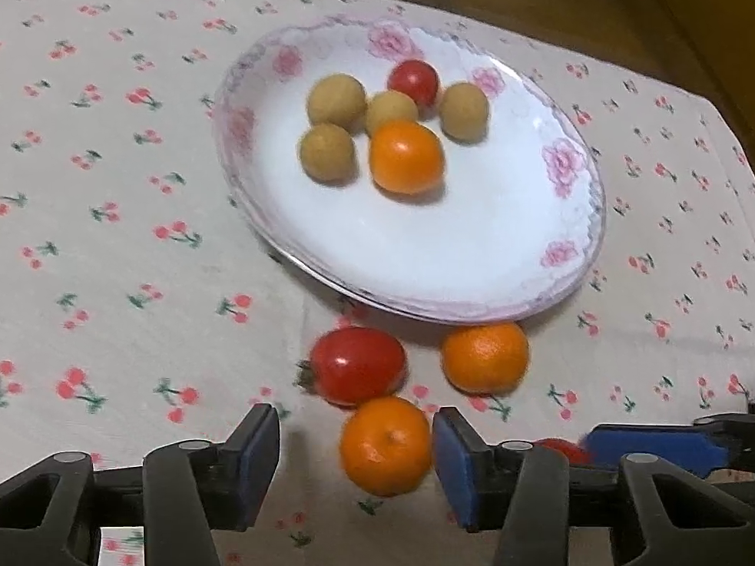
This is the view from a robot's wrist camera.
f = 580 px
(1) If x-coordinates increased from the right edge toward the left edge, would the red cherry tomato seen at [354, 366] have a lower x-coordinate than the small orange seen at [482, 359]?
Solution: No
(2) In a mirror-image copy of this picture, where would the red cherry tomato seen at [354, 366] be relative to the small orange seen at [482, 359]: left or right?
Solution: Right
